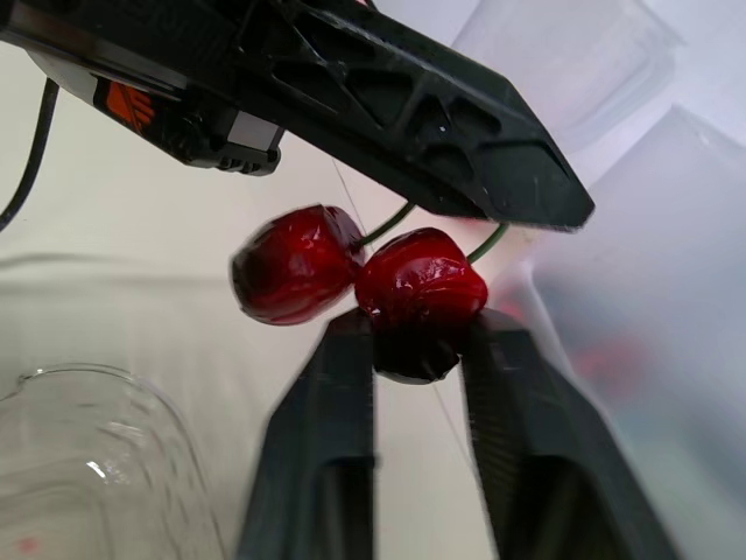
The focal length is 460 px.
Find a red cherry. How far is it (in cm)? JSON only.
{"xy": [301, 261], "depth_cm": 9.4}
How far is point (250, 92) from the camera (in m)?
0.086
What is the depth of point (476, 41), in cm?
43.6
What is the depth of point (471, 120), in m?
0.077
